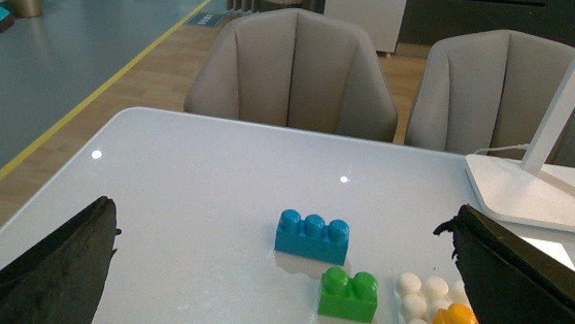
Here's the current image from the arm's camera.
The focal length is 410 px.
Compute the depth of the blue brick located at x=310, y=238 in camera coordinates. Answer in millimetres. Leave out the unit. 537
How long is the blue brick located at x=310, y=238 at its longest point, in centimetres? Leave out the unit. 9.2
